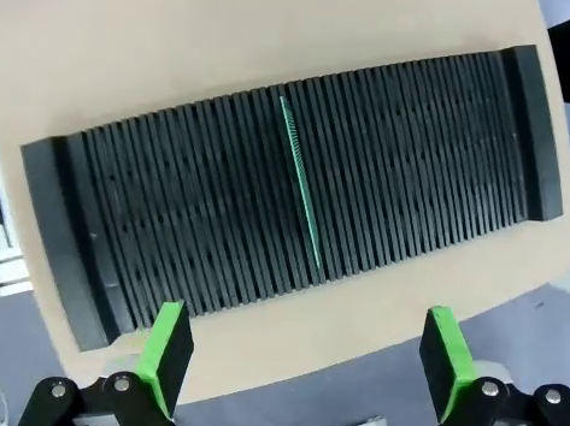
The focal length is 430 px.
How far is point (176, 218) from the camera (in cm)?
34.4
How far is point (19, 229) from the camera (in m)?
0.340
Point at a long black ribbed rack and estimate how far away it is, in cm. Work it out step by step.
Pixel: (417, 158)
Opposite edges: (273, 86), (324, 280)
Apparent size = √((324 - 273)² + (280 - 86)²) = 201 px
Actual size ≈ 17.4 cm
Depth = focal length × actual size / apparent size = 430 × 17.4 / 201 = 37.2 cm
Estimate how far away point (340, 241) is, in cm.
37.5
